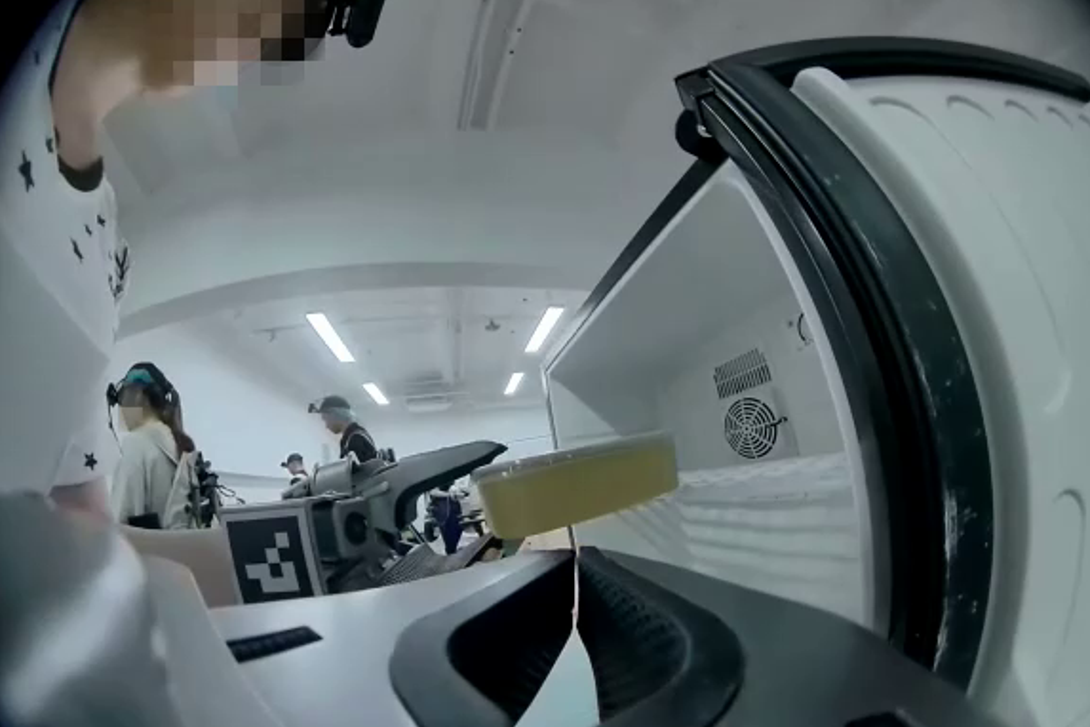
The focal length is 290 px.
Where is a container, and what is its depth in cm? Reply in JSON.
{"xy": [577, 484], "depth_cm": 17.8}
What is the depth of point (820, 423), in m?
0.273
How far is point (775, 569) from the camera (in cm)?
31.5
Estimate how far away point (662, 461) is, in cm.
20.7
